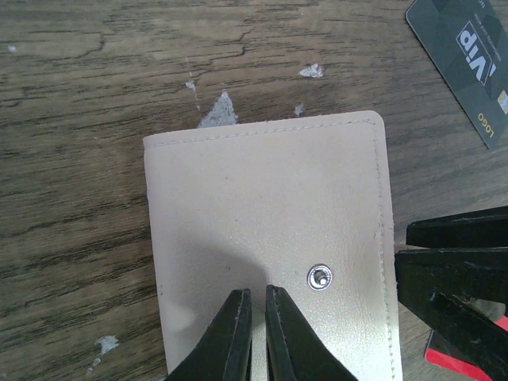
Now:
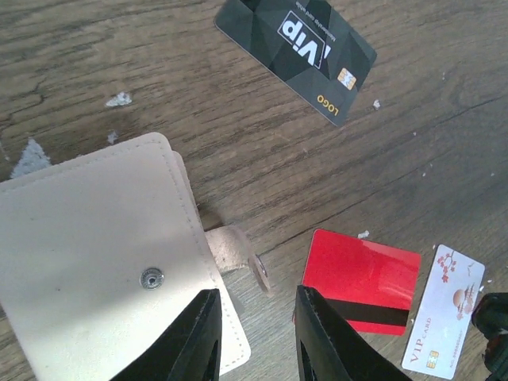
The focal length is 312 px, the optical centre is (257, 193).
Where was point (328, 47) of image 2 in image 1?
[494, 66]
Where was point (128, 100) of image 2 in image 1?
[320, 73]
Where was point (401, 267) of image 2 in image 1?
out of view
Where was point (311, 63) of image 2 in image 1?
[478, 78]
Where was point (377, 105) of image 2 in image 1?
out of view
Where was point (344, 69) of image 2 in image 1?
[503, 92]
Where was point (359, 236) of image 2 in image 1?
hidden
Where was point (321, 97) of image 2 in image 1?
[481, 115]
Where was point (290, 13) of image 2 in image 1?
[469, 23]
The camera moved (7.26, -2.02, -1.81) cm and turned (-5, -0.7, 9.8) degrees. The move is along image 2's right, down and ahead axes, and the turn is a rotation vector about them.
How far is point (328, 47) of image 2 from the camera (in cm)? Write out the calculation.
In image 1: (494, 66)
Lens distortion: small
With the camera's turn undone = (494, 66) rotated by (5, 0.7, -9.8) degrees = (482, -10)
Parallax in x = 482 - 328 = 154 px
Pixels from centre = 482 - 257 = 225 px
Depth = (focal length * move right - pixels from centre * move ahead) / parallax = (312 * 7.26 - 225 * (-1.81)) / 154 = (2265.12 - (-407.25)) / 154 = 2672.37 / 154 = 17.4 cm
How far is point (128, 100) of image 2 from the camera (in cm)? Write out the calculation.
In image 1: (320, 73)
Lens distortion: small
With the camera's turn undone = (320, 73) rotated by (5, 0.7, -9.8) degrees = (302, 31)
Parallax in x = 302 - 128 = 174 px
Pixels from centre = 302 - 257 = 45 px
Depth = (focal length * move right - pixels from centre * move ahead) / parallax = (312 * 7.26 - 45 * (-1.81)) / 174 = (2265.12 - (-81.45)) / 174 = 2346.57 / 174 = 13.5 cm
